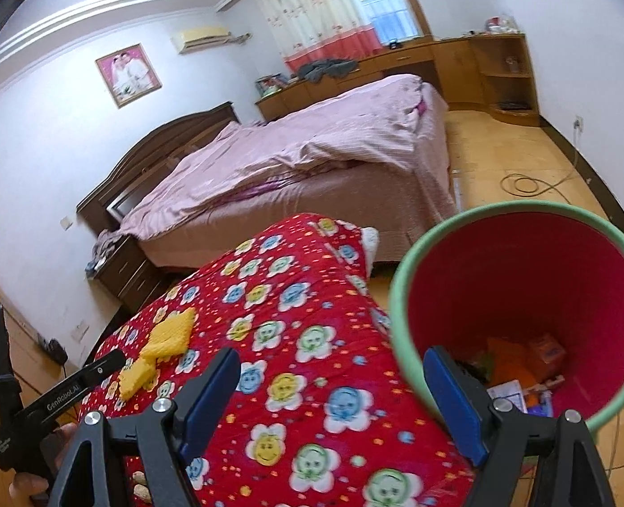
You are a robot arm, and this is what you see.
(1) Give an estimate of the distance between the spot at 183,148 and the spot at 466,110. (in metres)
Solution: 2.83 metres
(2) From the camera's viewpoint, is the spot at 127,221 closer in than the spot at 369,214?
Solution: nope
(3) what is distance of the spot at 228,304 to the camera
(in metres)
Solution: 0.35 metres
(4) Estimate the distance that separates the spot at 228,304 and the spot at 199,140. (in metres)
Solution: 2.66 metres
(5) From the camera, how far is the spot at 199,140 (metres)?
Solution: 2.47 metres
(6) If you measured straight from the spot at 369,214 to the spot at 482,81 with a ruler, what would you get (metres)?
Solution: 2.20 metres
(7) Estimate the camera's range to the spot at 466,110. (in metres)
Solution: 2.22 metres
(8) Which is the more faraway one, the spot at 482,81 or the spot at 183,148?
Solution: the spot at 183,148
